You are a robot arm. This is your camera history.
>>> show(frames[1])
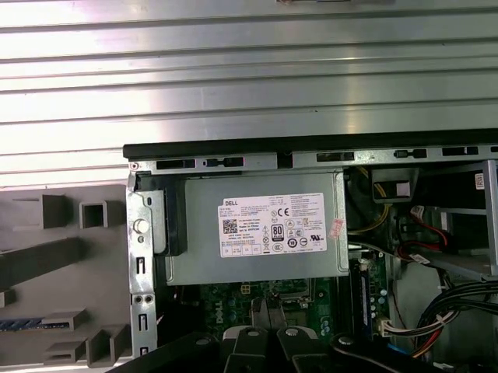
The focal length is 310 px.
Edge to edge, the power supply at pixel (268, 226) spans 76mm.
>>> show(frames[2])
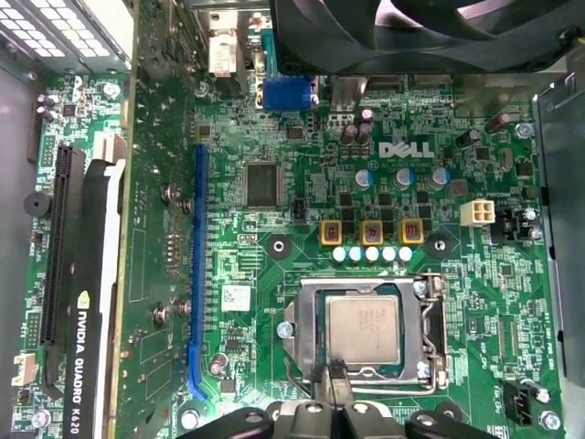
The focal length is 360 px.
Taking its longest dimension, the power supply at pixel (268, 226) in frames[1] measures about 115mm.
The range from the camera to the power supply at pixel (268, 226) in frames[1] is 224mm.
